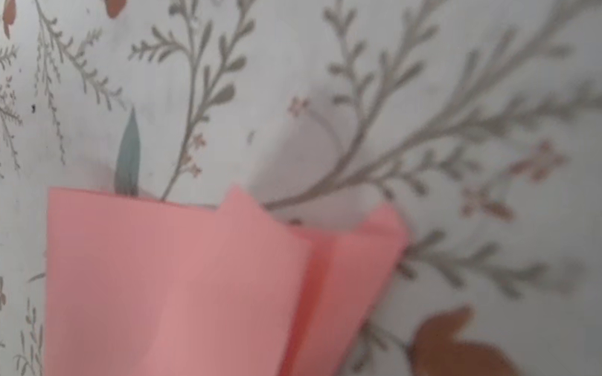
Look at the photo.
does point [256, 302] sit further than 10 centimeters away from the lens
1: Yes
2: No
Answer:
2
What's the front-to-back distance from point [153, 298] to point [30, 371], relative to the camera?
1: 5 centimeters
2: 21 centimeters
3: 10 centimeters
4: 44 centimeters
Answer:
1
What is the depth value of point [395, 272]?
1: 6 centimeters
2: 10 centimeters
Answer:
1
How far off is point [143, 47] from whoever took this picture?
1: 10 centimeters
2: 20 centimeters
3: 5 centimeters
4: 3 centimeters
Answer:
1
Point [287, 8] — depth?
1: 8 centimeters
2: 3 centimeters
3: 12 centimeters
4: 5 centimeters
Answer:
1
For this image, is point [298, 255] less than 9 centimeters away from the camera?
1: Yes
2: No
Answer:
1
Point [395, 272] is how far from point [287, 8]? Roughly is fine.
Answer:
4 centimeters.
